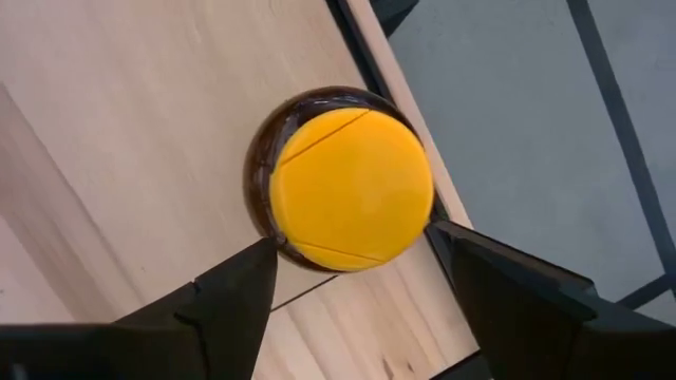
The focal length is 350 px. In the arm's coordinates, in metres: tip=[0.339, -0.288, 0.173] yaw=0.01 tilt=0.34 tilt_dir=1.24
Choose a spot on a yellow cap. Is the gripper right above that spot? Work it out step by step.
Yellow cap: pixel (353, 188)
Going straight down, the gripper lands at: (368, 250)
Offset right in the picture ≈ -0.008 m
Offset up in the picture ≈ 0.020 m
Picture right, in the arm's axes = (cos(yaw), sin(yaw)) = (cos(0.01), sin(0.01)) = (1.000, 0.010)
Picture up, in the arm's axes = (-sin(yaw), cos(yaw)) = (-0.010, 1.000)
Move = offset right · picture right + offset up · picture up = -0.008 · (1.000, 0.010) + 0.020 · (-0.010, 1.000) = (-0.008, 0.020) m
New position = tip + move = (0.339, -0.288) + (-0.008, 0.020) = (0.331, -0.268) m
Distance to move = √((-0.008)² + 0.020²) = 0.022 m
Lined up (within 0.02 m)? 0.022 ≥ 0.02, so no
